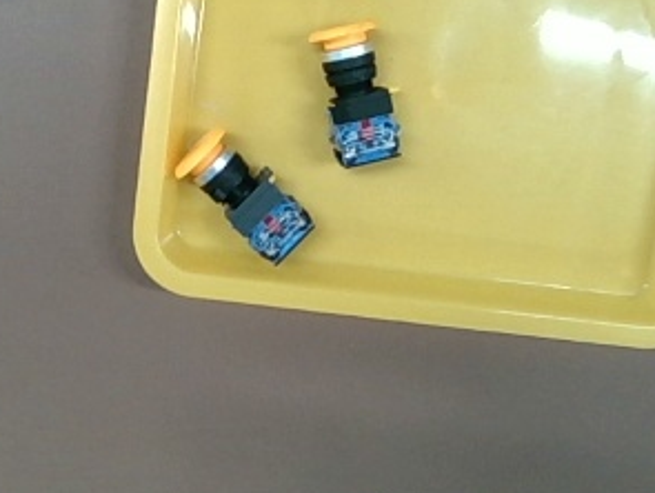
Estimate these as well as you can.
the spot at (72, 405) depth ... 20.4in
pixel of the yellow tray ... (533, 205)
